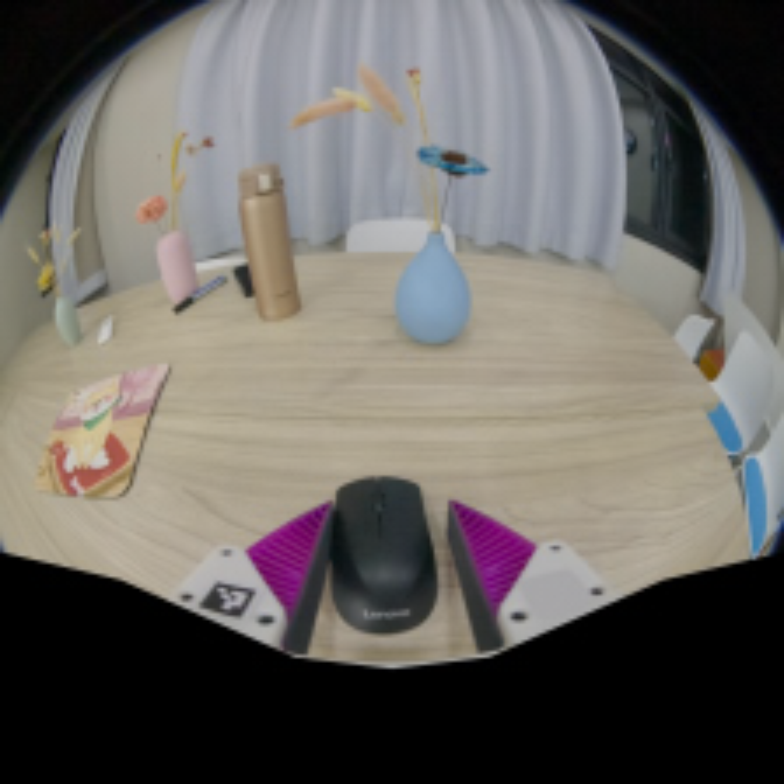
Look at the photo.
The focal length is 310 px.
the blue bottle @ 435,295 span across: 7 cm
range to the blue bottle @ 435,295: 30 cm
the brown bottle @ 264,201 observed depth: 29 cm
